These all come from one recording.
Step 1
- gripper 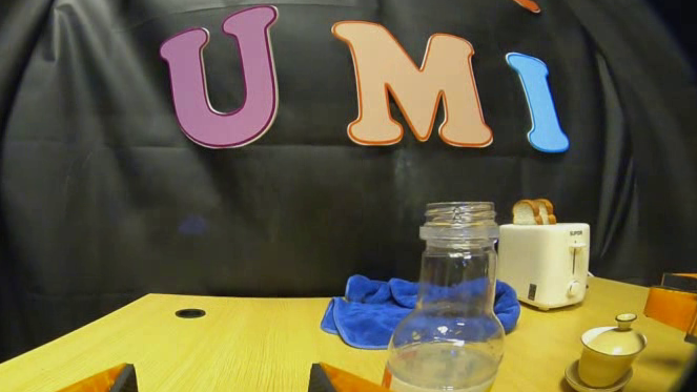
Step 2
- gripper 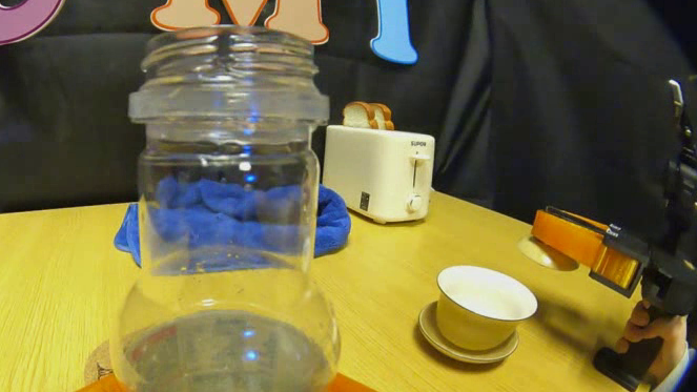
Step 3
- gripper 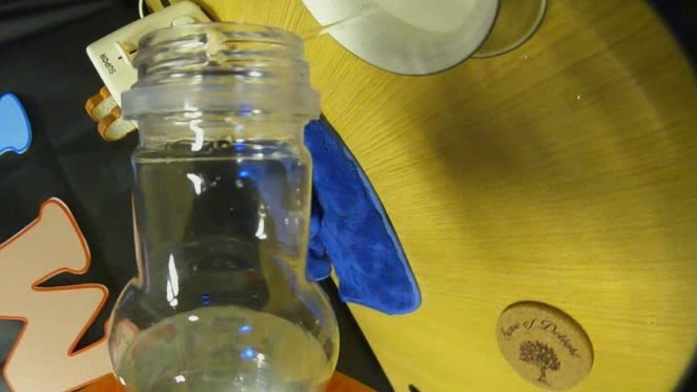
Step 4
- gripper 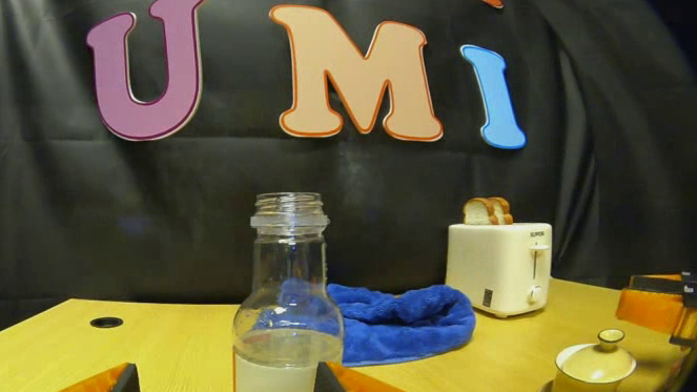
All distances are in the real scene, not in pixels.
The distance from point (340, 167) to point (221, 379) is 0.43 metres.
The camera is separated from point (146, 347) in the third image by 0.07 metres.
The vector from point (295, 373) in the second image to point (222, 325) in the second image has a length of 0.03 metres.
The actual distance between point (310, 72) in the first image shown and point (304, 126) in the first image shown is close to 0.13 metres.
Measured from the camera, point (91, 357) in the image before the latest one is 0.33 metres away.
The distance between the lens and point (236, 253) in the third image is 0.07 metres.
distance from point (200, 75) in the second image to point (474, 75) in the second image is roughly 0.87 metres
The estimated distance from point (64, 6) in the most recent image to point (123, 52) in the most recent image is 0.25 metres.
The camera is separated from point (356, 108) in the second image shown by 0.59 metres.
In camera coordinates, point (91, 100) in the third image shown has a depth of 0.34 metres.
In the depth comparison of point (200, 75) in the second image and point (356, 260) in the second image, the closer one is point (200, 75) in the second image.
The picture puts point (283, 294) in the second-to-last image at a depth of 0.08 metres.
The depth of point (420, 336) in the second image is 0.24 metres.
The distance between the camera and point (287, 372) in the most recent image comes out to 0.13 metres.
